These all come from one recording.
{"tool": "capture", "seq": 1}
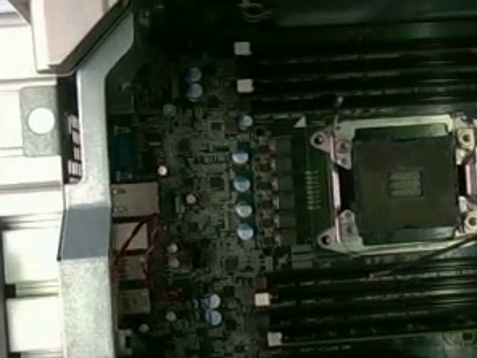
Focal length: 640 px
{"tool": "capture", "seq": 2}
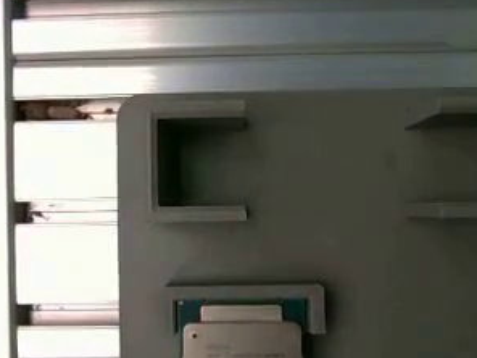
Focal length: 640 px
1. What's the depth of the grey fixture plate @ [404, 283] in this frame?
~23.8 cm
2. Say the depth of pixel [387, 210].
~23.9 cm
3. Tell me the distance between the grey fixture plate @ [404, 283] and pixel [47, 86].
~15.5 cm
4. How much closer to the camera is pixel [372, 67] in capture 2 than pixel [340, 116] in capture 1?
11.4 cm
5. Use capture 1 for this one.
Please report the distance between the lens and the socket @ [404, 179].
~36.1 cm
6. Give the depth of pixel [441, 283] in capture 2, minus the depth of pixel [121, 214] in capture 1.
-8.3 cm
